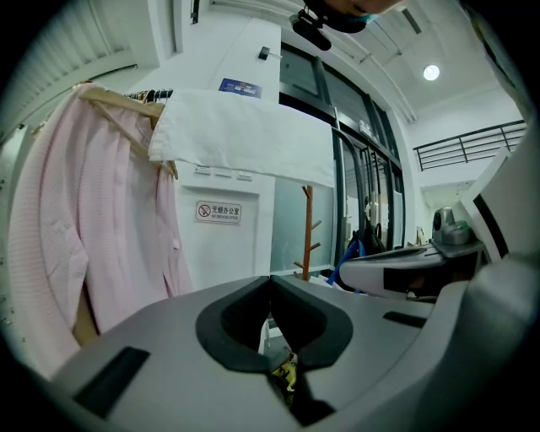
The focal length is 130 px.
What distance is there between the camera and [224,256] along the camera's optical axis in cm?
67.4

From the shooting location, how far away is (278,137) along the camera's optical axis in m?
0.312

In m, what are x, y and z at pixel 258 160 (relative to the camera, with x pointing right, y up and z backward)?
(-0.027, 0.129, -0.292)

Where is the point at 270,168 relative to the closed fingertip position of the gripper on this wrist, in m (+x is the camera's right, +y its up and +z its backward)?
(-0.006, 0.166, -0.191)

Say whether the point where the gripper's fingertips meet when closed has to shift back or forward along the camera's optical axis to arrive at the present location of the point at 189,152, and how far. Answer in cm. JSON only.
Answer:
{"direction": "forward", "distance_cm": 13.5}

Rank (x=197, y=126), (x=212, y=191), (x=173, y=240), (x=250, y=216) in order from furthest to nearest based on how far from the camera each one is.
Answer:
(x=250, y=216), (x=212, y=191), (x=173, y=240), (x=197, y=126)

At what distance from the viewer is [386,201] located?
187.2 centimetres

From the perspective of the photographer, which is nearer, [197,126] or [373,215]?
[197,126]

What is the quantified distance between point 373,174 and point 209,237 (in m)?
2.390

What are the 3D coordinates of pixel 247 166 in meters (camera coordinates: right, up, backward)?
(-0.052, 0.111, -0.284)

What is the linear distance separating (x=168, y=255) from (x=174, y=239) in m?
0.064

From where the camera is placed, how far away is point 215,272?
0.653 metres

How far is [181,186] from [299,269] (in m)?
1.235

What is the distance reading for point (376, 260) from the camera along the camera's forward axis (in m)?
0.102

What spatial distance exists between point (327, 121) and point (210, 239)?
1930 millimetres

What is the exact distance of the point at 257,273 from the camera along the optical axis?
0.717 metres

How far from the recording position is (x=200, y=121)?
250mm

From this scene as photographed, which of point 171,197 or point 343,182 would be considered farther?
point 343,182

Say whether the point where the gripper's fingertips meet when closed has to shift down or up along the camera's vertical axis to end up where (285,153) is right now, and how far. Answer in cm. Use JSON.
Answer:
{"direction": "up", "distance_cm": 21.5}

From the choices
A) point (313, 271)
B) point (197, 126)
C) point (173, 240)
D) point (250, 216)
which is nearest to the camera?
point (197, 126)

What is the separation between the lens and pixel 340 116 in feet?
4.626

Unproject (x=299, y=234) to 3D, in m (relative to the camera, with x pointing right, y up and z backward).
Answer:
(0.301, -0.206, -1.245)

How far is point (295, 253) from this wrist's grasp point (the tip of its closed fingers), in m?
1.195

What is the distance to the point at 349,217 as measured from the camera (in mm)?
1464

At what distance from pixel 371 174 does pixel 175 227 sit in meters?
2.418

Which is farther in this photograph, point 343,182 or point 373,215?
point 373,215

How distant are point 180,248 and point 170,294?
0.178 meters
